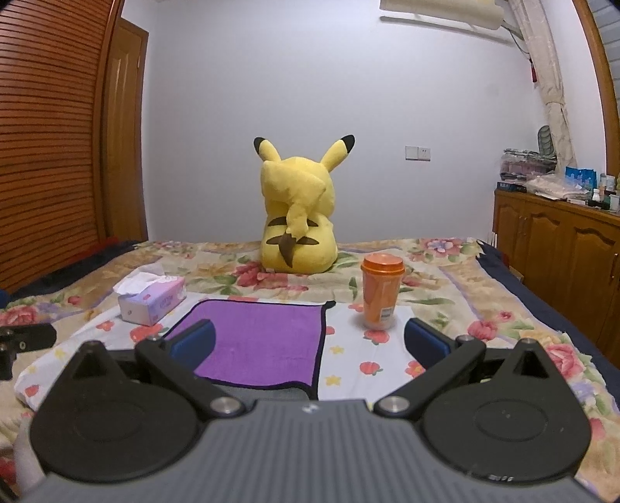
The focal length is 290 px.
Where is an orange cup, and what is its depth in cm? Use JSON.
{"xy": [384, 269], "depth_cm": 48.6}
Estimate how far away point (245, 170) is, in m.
1.80
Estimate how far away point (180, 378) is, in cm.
6.4
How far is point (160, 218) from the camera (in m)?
1.95
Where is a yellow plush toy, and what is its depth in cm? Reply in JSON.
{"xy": [298, 243], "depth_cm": 82.2}
